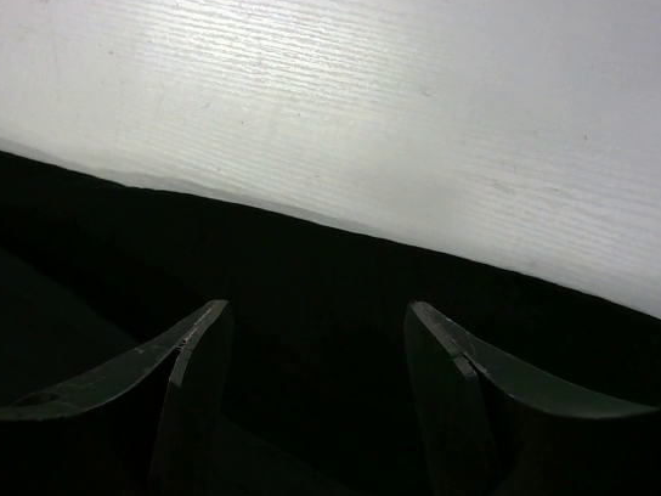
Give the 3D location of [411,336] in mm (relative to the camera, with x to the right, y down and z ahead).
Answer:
(24, 26, 142)

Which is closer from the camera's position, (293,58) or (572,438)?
(572,438)

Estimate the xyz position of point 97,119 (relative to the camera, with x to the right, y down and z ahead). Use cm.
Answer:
(-11.8, -6.5, 23.8)

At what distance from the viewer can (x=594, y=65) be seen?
0.646 feet

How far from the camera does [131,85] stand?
0.232 meters

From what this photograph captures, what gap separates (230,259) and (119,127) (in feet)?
0.288

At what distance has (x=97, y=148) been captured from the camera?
0.240 metres

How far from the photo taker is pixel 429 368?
117mm

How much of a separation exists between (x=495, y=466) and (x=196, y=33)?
8.67 inches

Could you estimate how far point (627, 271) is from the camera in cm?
20.6

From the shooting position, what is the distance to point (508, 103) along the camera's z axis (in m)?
0.205

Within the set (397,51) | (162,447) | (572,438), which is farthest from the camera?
(397,51)

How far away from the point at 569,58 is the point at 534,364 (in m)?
0.131

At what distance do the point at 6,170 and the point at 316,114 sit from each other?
6.69 inches

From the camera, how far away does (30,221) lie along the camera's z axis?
24.9 centimetres

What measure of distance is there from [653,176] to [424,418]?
15.1 centimetres

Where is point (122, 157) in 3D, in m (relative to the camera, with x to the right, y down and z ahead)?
(-0.106, -0.046, 0.238)

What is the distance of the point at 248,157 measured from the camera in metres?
0.227

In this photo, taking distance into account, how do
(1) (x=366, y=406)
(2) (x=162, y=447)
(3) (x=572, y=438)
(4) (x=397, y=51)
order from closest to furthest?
(3) (x=572, y=438)
(2) (x=162, y=447)
(4) (x=397, y=51)
(1) (x=366, y=406)

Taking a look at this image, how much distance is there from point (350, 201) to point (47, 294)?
17.2 cm

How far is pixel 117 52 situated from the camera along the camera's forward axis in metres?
0.231

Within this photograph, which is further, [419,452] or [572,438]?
[419,452]
